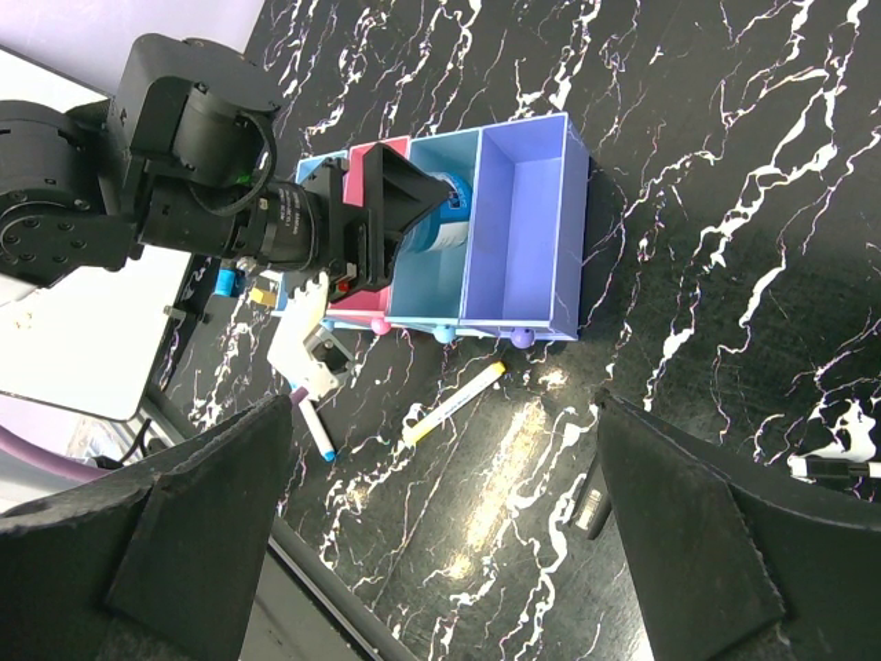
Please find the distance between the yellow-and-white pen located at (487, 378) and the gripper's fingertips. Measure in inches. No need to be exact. Roughly 13 inches
